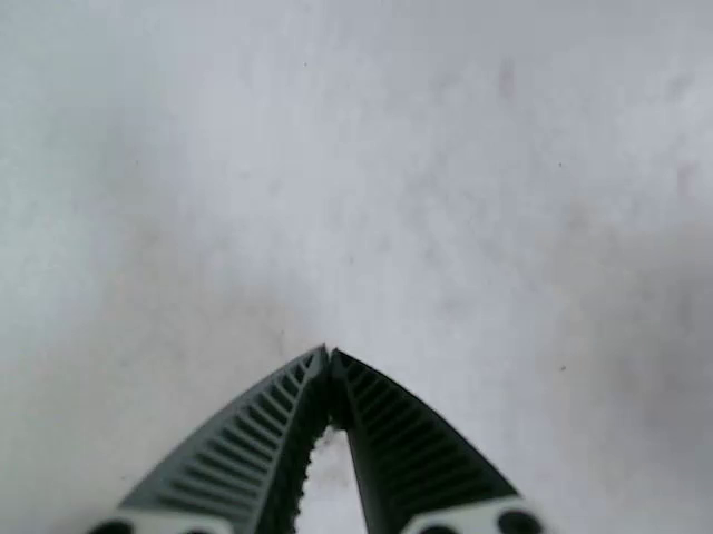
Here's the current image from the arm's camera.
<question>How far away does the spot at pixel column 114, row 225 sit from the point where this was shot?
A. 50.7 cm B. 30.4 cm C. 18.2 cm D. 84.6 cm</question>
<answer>C</answer>
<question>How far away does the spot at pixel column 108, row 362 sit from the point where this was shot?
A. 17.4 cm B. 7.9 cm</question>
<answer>A</answer>
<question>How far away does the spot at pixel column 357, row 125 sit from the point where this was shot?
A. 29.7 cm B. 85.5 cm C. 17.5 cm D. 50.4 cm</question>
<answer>C</answer>
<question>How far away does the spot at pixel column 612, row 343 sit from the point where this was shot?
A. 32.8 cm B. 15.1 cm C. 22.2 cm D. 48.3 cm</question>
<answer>B</answer>
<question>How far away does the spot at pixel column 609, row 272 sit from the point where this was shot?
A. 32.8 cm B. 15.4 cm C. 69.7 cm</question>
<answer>B</answer>
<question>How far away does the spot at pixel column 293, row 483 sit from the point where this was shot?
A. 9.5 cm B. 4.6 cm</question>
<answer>A</answer>
